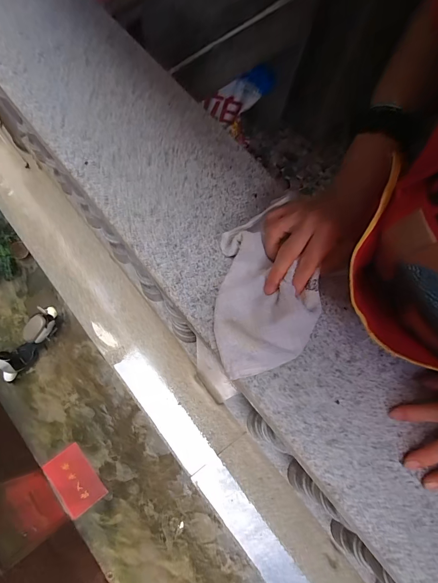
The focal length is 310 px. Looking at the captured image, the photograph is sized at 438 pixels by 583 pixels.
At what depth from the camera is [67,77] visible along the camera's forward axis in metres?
0.477

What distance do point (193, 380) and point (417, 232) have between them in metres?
1.042

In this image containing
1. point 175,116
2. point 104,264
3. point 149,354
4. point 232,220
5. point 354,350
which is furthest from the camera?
point 104,264

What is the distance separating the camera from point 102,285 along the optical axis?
4.300 ft

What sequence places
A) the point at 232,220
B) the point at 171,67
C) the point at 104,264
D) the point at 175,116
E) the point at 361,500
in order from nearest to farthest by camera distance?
1. the point at 361,500
2. the point at 232,220
3. the point at 175,116
4. the point at 171,67
5. the point at 104,264

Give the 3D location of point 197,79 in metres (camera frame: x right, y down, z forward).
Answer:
(-0.085, -0.677, 1.164)

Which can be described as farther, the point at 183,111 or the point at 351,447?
the point at 183,111

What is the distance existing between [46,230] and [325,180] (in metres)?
1.320

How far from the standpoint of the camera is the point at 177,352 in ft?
4.026

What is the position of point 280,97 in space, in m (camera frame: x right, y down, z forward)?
(0.263, -0.865, 1.653)

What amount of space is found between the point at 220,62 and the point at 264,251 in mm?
1072

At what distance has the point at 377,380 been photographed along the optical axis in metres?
0.337

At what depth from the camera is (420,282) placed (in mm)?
268

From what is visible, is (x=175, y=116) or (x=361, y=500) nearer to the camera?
(x=361, y=500)

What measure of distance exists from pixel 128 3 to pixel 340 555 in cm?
171.4

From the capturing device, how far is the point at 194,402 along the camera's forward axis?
1.162 meters

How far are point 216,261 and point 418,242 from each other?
0.637 ft

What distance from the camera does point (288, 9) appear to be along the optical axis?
1.232 m

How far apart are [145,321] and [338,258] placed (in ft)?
3.339

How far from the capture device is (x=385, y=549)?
27.3 centimetres

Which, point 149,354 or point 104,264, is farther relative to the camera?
point 104,264

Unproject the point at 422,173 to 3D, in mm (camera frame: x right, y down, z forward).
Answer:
(136, -76, 245)

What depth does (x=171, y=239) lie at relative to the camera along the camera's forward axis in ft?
1.274
